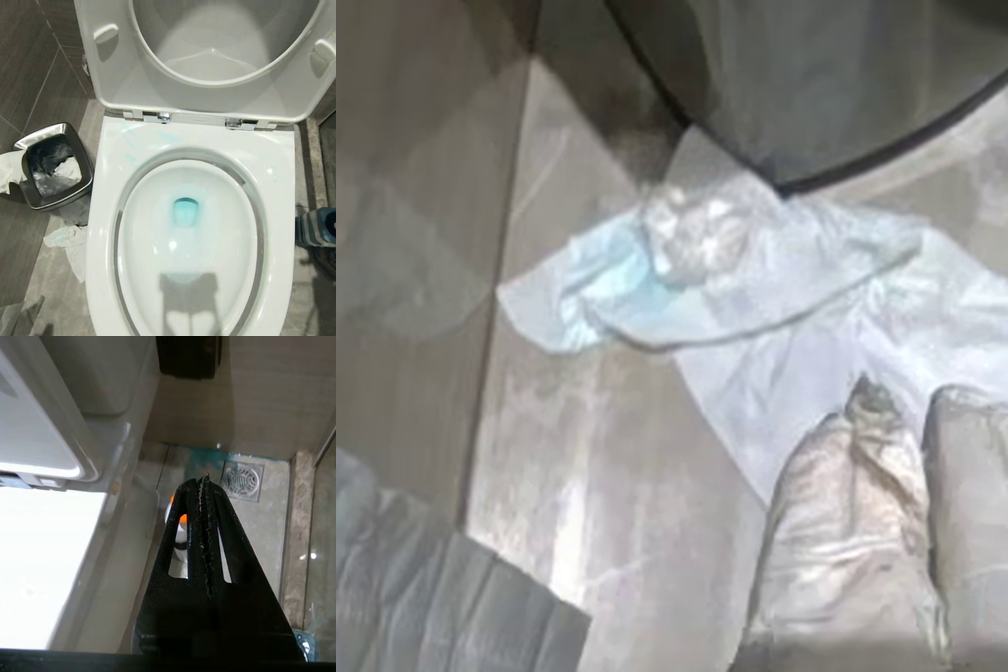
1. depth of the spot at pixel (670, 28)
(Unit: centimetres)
Its depth is about 63.6 cm.
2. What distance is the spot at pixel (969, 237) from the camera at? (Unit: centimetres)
It's 70.9 cm away.
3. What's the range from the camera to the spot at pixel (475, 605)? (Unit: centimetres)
Its depth is about 34.4 cm.
